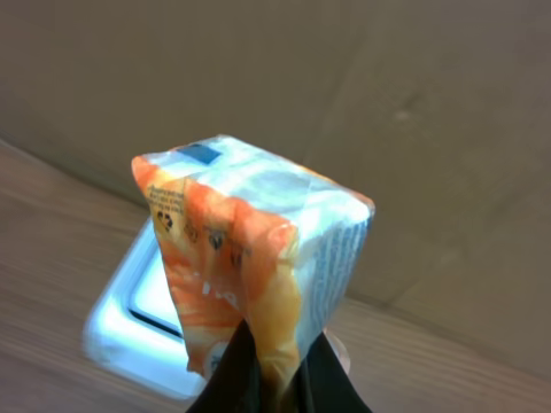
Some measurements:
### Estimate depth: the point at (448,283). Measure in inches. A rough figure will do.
The camera's distance to the point at (448,283) comes out to 14 inches.

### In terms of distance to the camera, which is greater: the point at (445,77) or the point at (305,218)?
Between the point at (445,77) and the point at (305,218), the more distant from the lens is the point at (445,77).

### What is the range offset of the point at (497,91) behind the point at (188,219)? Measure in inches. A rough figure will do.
From the viewpoint, the point at (497,91) is farther than the point at (188,219) by approximately 5 inches.

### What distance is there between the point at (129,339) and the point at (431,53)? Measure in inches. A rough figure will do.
The distance of the point at (129,339) from the point at (431,53) is about 11 inches.

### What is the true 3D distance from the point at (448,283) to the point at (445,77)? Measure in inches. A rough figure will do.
The 3D distance between the point at (448,283) and the point at (445,77) comes to 9 inches.

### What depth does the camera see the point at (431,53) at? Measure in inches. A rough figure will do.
The photo places the point at (431,53) at a depth of 8 inches.

